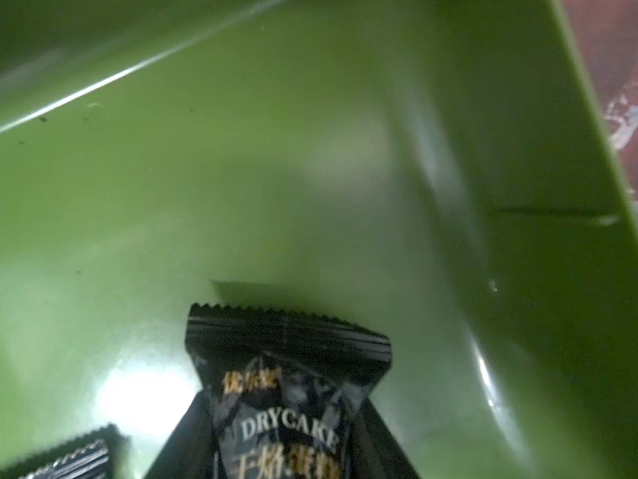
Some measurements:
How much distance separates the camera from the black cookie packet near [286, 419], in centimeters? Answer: 8 centimeters
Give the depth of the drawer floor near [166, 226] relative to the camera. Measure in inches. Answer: 4 inches
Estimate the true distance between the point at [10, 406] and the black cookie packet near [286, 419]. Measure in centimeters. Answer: 9 centimeters
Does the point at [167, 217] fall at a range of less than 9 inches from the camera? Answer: yep
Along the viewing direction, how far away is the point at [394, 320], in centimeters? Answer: 11 centimeters
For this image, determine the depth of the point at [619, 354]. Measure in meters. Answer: 0.08 meters
